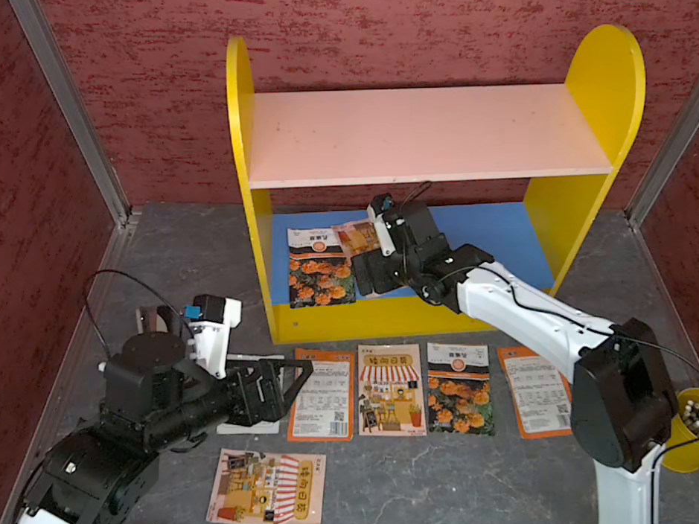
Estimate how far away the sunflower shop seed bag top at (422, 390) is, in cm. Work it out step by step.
Physical size ≈ 16.7 cm
Endpoints: (419, 344), (426, 435)
Size in pixels = √((426 − 419)² + (435 − 344)²) = 91 px
Focal length ≈ 540 px
Distance = focal length × physical size ÷ size in pixels = 540 × 16.7 ÷ 91 = 99.1 cm
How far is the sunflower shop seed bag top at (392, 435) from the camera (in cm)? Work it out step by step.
Physical size ≈ 11.3 cm
Endpoints: (359, 435), (426, 435)
Size in pixels = 426 − 359 = 67 px
Distance = focal length × physical size ÷ size in pixels = 540 × 11.3 ÷ 67 = 91.1 cm
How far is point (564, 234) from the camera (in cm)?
84.1
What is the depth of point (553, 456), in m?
0.89
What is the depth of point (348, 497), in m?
0.84
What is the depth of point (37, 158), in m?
0.95
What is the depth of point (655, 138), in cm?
112.2
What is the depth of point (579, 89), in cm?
84.1
